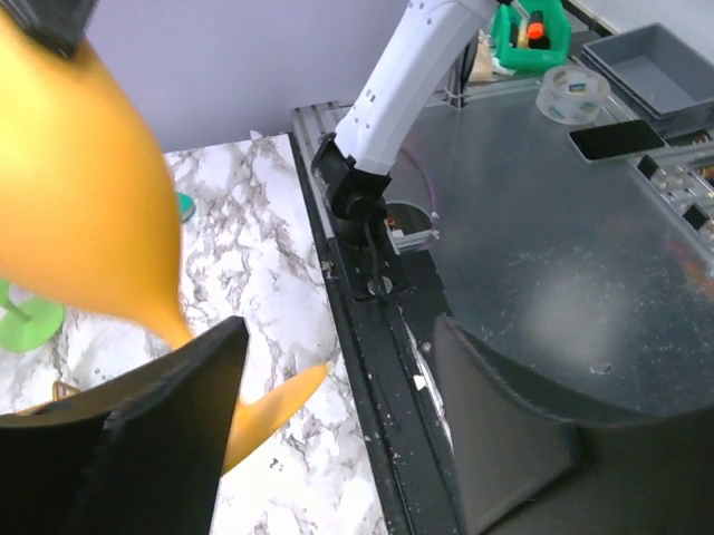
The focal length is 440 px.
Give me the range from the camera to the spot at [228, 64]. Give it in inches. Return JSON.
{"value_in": 26.8}
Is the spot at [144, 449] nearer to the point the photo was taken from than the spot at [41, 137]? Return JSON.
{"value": true}
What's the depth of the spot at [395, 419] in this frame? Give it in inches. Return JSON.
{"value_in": 18.1}
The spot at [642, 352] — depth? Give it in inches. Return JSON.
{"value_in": 20.0}
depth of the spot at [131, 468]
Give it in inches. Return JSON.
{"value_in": 2.9}
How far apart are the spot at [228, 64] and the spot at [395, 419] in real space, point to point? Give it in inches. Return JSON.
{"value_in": 23.0}
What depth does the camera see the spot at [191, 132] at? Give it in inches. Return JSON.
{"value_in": 29.7}
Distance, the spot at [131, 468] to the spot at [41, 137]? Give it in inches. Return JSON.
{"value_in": 4.4}
